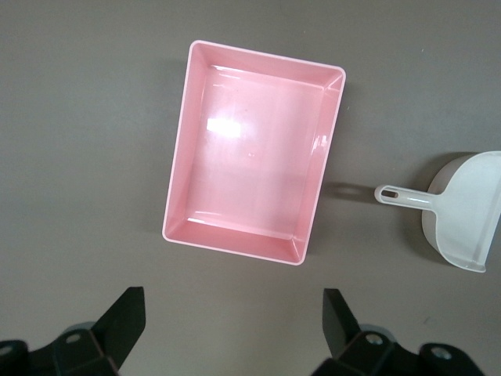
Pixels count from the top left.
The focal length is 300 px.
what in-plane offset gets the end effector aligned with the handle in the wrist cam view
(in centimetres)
Right 25.8 centimeters / up 2.1 centimeters
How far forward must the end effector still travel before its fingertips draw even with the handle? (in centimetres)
35.0 centimeters
